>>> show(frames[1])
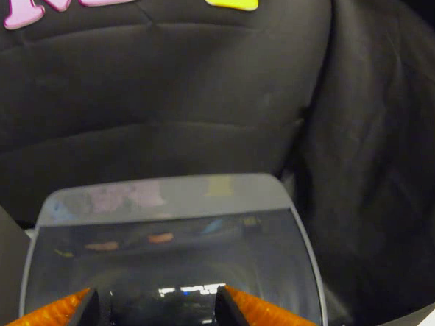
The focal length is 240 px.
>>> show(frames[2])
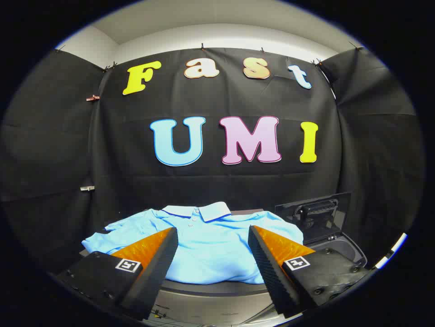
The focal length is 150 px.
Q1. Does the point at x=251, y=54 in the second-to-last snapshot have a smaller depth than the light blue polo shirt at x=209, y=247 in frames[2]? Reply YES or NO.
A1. NO

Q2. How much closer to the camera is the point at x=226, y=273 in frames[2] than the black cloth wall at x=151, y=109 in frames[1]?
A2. 20.7 in

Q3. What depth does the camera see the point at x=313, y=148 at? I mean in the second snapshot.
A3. 33.6 in

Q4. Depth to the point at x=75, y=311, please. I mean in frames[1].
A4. 3.6 in

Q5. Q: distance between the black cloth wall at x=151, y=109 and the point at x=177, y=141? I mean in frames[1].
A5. 6.1 in

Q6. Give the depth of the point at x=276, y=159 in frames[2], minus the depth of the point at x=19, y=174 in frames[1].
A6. 9.9 in

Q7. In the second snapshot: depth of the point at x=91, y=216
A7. 26.4 in

